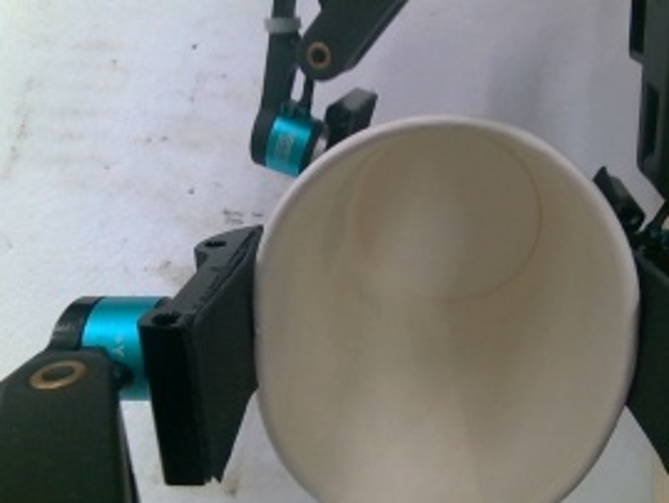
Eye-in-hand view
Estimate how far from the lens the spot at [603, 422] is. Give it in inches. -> 3.4
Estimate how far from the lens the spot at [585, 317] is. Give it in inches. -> 3.8
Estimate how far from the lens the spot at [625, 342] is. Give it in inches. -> 3.4
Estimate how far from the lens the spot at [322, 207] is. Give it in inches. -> 4.6
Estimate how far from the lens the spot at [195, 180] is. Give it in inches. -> 8.8
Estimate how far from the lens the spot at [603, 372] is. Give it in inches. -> 3.5
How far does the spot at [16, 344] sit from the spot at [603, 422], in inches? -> 8.1
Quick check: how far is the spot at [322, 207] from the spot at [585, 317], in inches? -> 2.3
